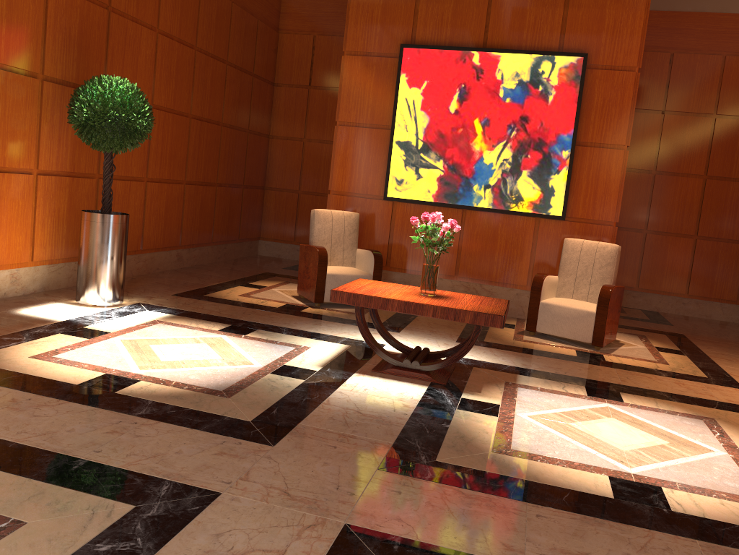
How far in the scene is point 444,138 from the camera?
7.05 metres

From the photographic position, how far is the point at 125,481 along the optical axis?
2.50 m

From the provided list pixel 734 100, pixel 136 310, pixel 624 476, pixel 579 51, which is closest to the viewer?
pixel 624 476

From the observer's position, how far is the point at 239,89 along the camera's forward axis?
8817 millimetres

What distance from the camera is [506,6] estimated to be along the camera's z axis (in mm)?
6856

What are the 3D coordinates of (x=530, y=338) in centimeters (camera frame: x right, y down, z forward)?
(153, 82, 606)

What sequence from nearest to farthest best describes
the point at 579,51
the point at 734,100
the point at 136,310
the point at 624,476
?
the point at 624,476 → the point at 136,310 → the point at 579,51 → the point at 734,100

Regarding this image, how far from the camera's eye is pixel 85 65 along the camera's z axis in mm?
5882

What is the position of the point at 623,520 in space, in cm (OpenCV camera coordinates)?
(104, 110, 263)

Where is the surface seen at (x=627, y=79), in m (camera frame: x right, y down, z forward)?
(2.66, -1.78, 6.60)

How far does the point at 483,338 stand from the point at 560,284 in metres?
1.15

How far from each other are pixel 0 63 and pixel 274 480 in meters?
4.19

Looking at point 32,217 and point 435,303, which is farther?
point 32,217

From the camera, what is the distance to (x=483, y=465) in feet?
9.95

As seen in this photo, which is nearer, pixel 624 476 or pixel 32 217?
pixel 624 476

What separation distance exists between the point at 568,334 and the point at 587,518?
350 centimetres

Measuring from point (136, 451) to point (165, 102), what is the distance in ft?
17.2

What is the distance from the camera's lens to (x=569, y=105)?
6703 mm

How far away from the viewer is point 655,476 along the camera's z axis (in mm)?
3121

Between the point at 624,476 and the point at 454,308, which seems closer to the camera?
the point at 624,476

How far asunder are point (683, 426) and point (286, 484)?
2634 mm

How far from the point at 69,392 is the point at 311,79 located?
23.8ft

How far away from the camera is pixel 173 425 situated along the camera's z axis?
10.2ft
